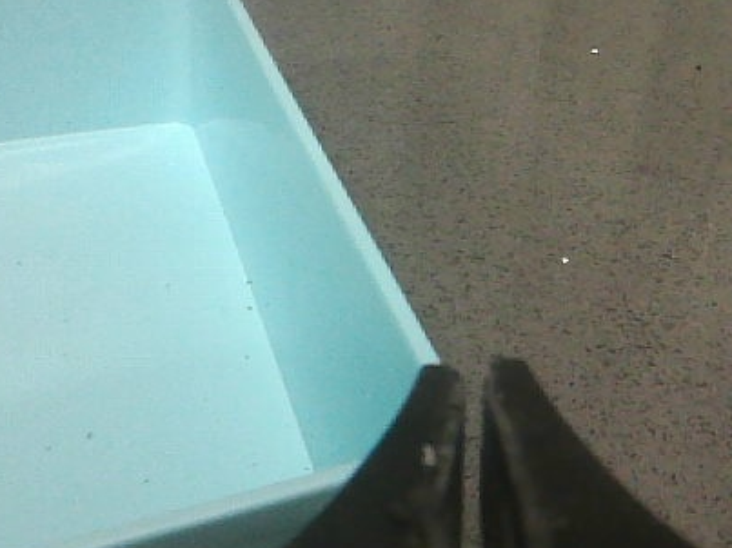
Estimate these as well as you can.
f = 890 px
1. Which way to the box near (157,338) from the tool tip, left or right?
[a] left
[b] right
a
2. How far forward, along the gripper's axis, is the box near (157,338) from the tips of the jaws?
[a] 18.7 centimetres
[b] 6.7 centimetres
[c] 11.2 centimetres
a
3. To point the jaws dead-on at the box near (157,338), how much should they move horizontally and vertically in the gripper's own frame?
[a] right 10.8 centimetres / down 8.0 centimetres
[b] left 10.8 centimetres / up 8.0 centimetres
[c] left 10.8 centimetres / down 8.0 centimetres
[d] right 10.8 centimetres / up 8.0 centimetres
c
